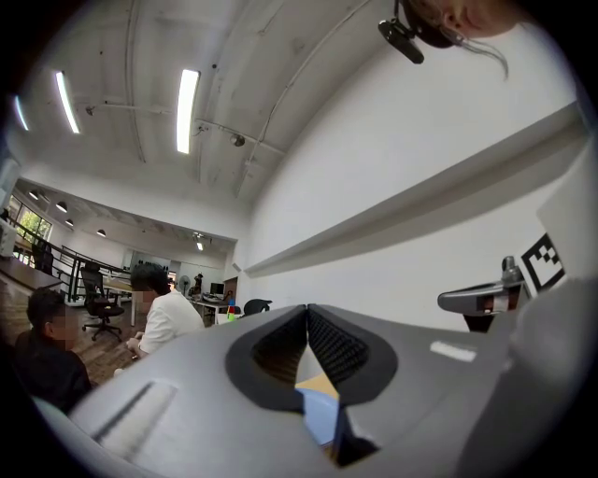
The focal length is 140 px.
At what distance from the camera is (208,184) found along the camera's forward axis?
2.690 meters

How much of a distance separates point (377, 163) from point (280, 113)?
1574 millimetres

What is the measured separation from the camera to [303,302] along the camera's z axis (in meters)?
1.088

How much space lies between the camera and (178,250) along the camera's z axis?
13.444 ft

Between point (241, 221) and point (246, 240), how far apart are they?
0.441 m

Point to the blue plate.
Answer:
(318,412)

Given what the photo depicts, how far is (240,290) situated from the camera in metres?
2.469

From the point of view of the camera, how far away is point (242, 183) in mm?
2580

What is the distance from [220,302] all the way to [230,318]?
1754 mm

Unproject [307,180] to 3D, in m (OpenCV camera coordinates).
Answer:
(0.057, -0.496, 1.169)

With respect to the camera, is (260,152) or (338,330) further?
(260,152)

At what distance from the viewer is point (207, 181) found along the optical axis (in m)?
2.616

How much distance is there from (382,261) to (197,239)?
5602 millimetres

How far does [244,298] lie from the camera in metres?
2.393

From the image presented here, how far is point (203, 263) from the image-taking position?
451.2 centimetres

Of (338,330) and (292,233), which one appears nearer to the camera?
(338,330)

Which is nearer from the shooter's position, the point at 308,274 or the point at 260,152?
the point at 308,274

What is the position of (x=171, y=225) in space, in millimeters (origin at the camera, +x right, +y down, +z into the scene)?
(-2479, -227, 2100)
